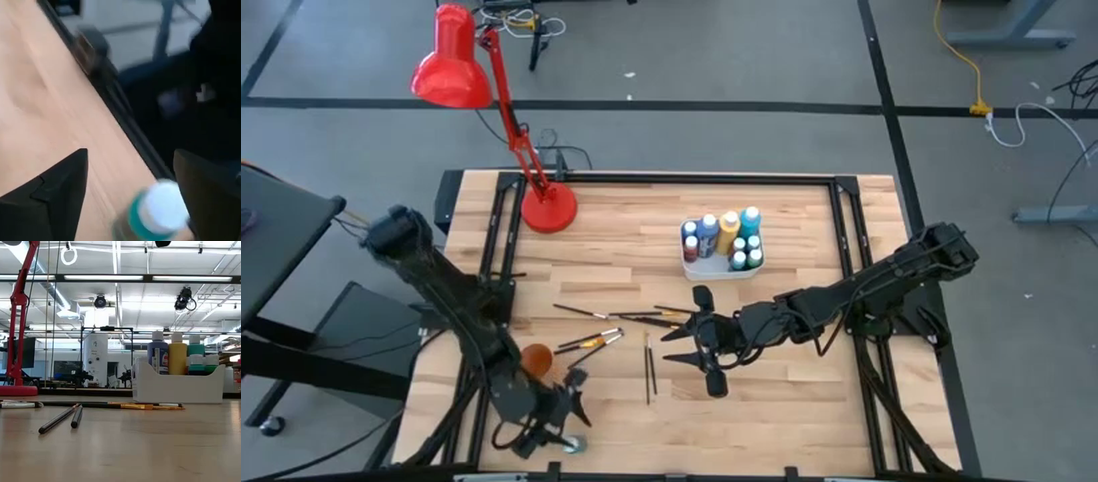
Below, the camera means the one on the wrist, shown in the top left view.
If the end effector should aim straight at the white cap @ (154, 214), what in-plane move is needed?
1.5 cm to the right, then 3.8 cm down
